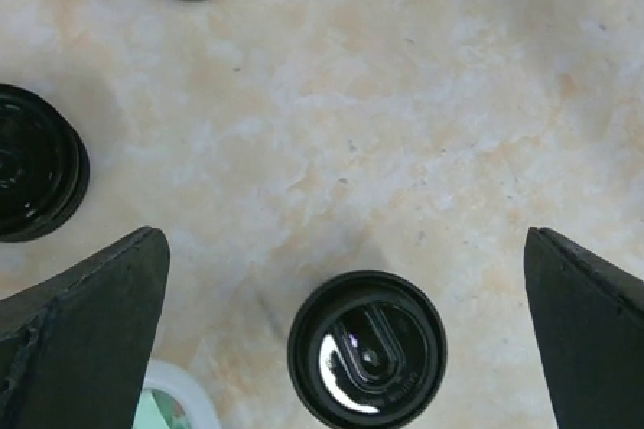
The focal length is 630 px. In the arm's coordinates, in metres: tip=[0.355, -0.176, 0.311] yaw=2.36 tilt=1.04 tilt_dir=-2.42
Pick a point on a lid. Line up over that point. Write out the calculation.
Lid: at (366, 345)
Where the gripper would land: (291, 261)
Gap right in the picture: about 0.037 m
Gap up in the picture: about -0.045 m
Picture right, in the arm's axes = (cos(yaw), sin(yaw)) = (cos(2.36), sin(2.36)) = (-0.710, 0.704)
Picture up, in the arm's axes = (-sin(yaw), cos(yaw)) = (-0.704, -0.710)
Move = gap right * picture right + gap up * picture up = 0.037 * (-0.710, 0.704) + (-0.045) * (-0.704, -0.710) = (0.005, 0.058) m
Target = tip + move = (0.355, -0.176) + (0.005, 0.058) = (0.360, -0.118) m
Length of the move = sqrt(0.005^2 + 0.058^2) = 0.058 m
Already lined up (within 0.02 m)? 0.058 >= 0.02, so no
